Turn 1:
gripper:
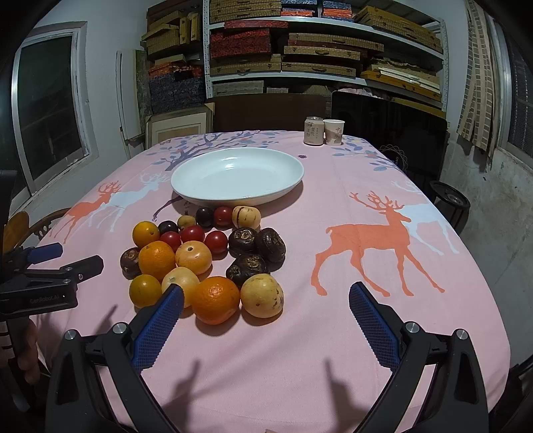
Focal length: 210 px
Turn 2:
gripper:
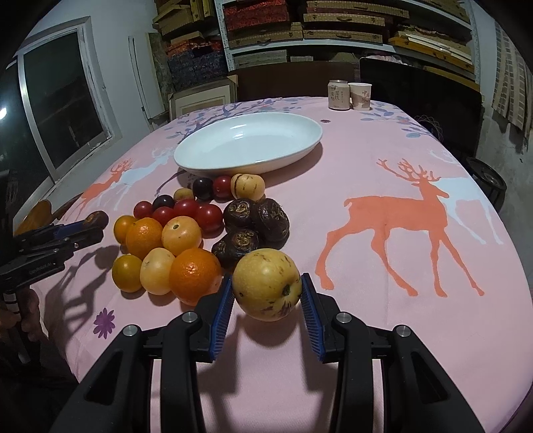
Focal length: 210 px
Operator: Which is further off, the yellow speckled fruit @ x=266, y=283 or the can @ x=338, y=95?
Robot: the can
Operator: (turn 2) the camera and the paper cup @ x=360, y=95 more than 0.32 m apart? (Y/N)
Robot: Y
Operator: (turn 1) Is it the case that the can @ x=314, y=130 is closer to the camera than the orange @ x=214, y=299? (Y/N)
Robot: N
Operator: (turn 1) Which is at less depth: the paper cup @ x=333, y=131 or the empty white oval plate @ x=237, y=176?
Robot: the empty white oval plate
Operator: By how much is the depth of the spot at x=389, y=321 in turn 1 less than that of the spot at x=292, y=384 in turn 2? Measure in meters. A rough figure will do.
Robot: 0.03 m
